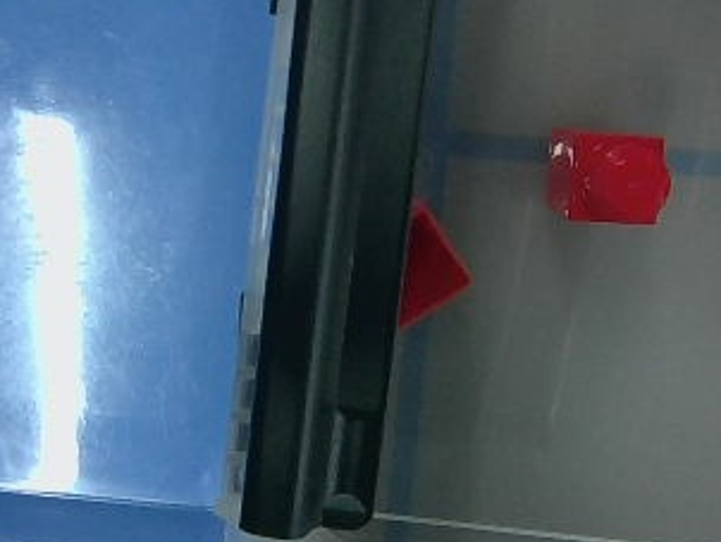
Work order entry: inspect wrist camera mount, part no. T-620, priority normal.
**Question:** How far off is the point at (259, 306) from whoever took this picture? A rough figure will do.
**Answer:** 10 in

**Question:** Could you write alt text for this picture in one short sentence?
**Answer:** Two red objects on a grey surface, one partly hidden by a long dark bar, with a shiny blue area to the left.

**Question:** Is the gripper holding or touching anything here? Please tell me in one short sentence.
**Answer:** A long dark bar hides part of the scene, so I can't tell whether the gripper is holding or touching anything.

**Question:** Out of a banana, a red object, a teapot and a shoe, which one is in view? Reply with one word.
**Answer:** Object

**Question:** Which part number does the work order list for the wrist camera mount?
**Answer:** Part no. T-620

**Question:** Given 10 in, is the point at (652, 476) nearer the camera than that? Answer yes or no.
**Answer:** No

